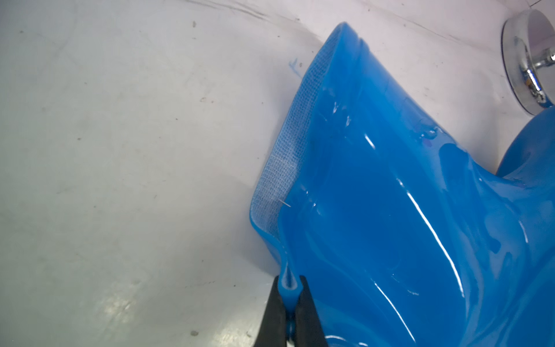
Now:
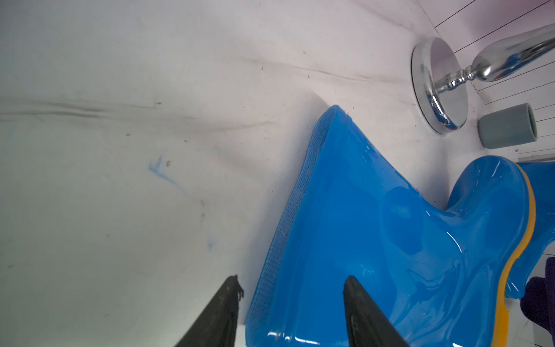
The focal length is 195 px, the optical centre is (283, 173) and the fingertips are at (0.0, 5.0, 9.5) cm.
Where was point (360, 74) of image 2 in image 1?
[450, 34]
